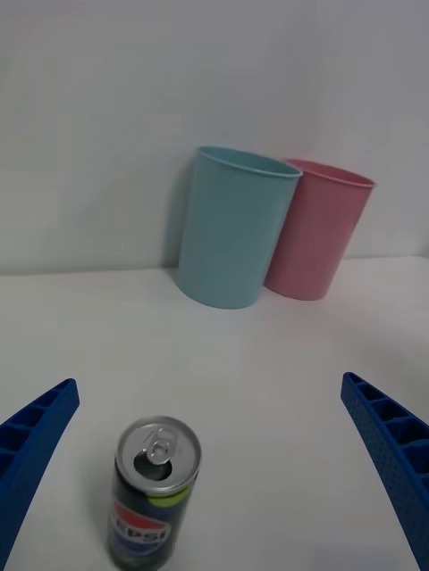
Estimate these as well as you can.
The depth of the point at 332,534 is 28.5 centimeters.
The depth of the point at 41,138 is 46.3 centimeters.
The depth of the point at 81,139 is 48.5 centimeters.
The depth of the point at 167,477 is 20.2 centimeters.
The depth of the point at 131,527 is 20.9 centimeters.
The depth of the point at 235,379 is 42.5 centimeters.
